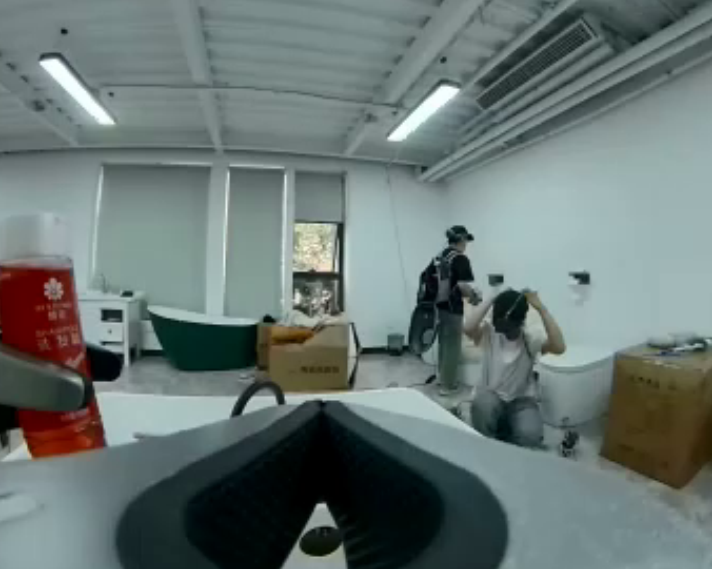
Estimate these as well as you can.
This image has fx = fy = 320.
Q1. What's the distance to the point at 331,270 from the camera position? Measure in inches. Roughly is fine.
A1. 165 in

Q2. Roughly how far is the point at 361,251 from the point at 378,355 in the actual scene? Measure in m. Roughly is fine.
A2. 1.33 m

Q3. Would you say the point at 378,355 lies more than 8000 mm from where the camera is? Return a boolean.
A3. false

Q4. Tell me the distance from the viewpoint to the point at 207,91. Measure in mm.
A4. 2212 mm

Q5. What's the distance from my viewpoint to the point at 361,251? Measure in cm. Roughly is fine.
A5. 409 cm

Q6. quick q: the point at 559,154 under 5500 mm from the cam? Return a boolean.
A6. true

